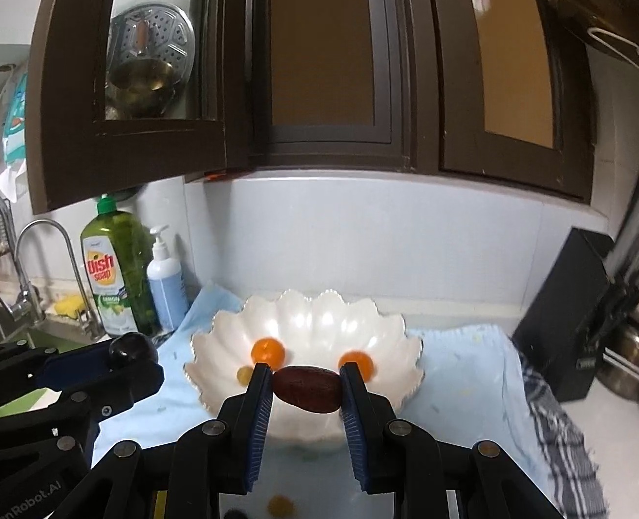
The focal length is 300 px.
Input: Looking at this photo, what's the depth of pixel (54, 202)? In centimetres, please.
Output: 17.8
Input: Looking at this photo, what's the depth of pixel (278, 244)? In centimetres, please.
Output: 46.5
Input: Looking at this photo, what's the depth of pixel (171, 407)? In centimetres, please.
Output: 30.4
